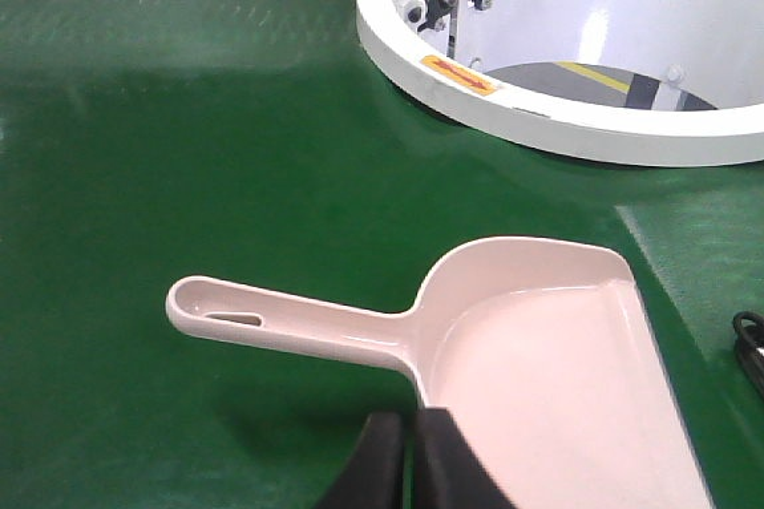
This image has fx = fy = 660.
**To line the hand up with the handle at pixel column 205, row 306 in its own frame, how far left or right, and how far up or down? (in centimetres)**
left 10cm, down 6cm

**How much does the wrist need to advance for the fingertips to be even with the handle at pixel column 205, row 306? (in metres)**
~0.20m

